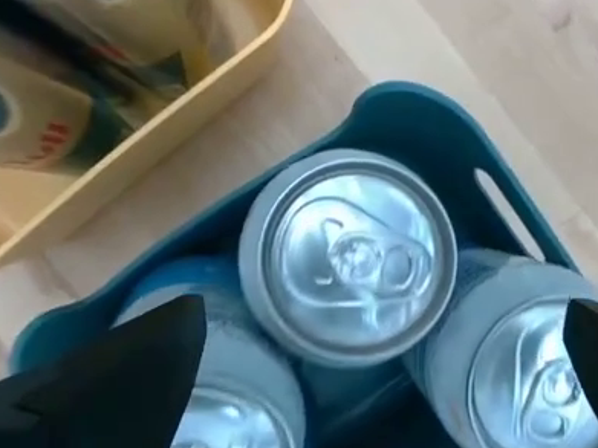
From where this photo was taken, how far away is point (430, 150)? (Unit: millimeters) ~208 mm
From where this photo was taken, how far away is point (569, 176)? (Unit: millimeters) ~250 mm
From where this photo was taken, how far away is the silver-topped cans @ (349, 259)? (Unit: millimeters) ~134 mm
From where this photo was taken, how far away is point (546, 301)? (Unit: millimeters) ~132 mm
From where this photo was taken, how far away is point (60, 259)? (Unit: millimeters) ~265 mm
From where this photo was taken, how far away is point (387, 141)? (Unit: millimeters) ~217 mm
